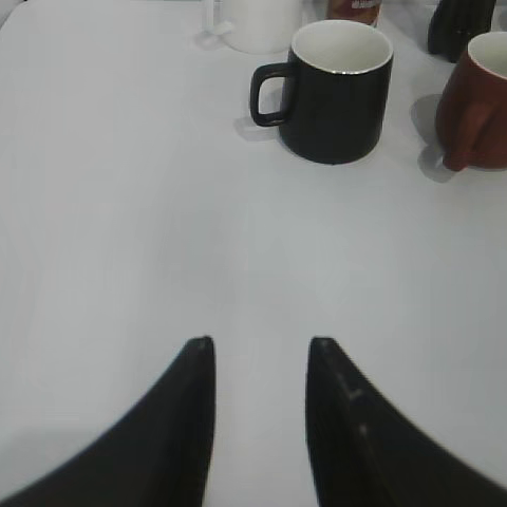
How far must you still advance to be level with the black cup at [336, 73] (m)?
0.294
If the end effector should aim straight at the black cup at [336, 73], what in-plane move is needed (m)?
0.059 to the right / 0.051 up
